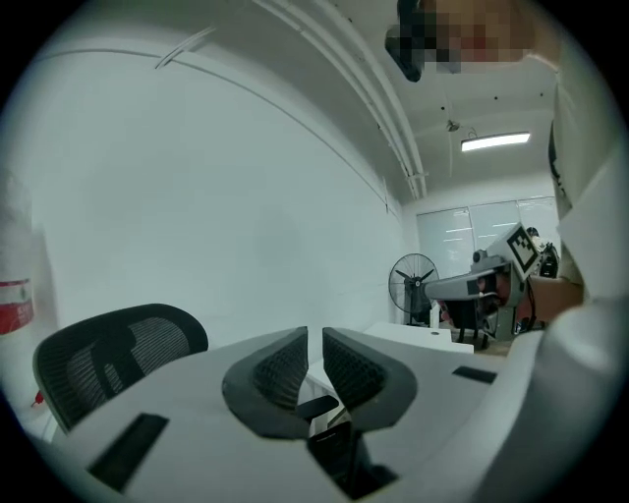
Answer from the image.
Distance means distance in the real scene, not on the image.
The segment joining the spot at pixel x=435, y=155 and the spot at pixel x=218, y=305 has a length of 426 centimeters.
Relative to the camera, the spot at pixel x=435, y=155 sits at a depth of 237 centimeters.
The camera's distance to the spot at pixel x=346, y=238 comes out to 107 centimeters.
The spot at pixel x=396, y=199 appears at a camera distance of 272 centimeters.
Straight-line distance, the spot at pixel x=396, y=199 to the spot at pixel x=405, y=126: 168 centimeters.
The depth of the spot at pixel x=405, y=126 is 122 centimeters.
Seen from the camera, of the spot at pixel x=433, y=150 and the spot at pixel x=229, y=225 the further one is the spot at pixel x=433, y=150.
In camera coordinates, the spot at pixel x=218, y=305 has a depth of 44 centimeters.
